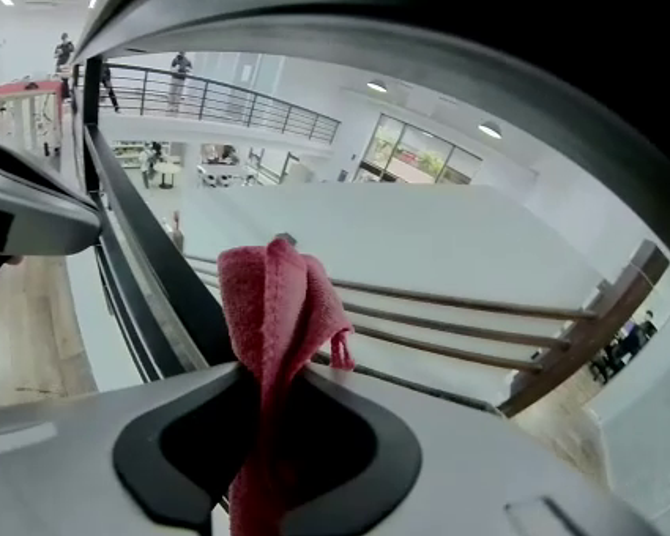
**Question:** How far does the rail near (469, 298) lie from the point of view of this shot?
**Answer:** 125 centimeters

**Question:** Say the depth of the red cloth near (276, 303).
**Answer:** 10 centimeters

**Question:** As seen in the photo, which lies farther from the camera: point (63, 316) or point (259, 111)?
**Answer:** point (259, 111)

**Question:** Now find how far the rail near (469, 298) is from the red cloth near (276, 303).
**Answer:** 138 centimeters

**Question:** Depth to point (193, 229), please.
**Answer:** 272 centimeters

